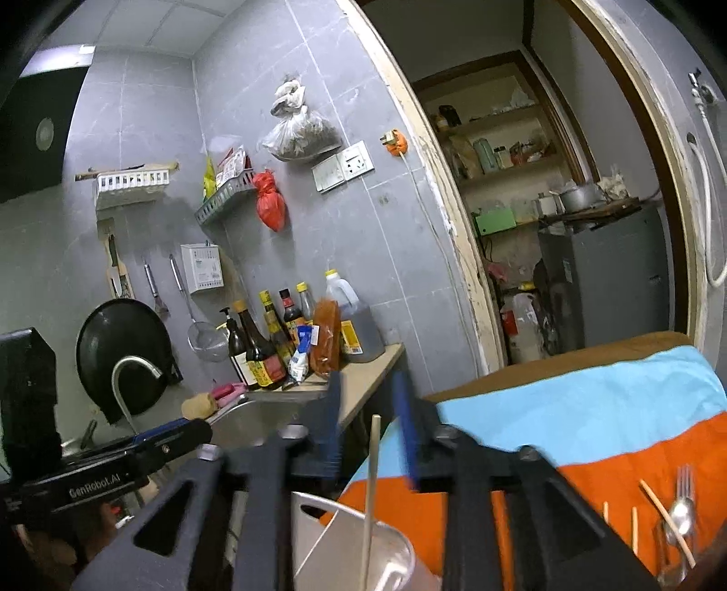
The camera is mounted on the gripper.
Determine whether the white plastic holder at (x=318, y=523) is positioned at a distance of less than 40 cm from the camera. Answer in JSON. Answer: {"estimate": true}
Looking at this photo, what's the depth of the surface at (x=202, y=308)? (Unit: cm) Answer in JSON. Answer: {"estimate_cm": 81.0}
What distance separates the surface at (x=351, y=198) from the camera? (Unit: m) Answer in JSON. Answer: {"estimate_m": 0.700}
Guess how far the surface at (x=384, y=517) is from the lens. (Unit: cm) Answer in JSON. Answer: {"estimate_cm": 23.6}
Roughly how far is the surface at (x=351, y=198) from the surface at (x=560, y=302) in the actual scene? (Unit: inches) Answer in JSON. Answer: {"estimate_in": 43.6}
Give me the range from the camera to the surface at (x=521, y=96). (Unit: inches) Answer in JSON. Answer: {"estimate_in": 49.9}
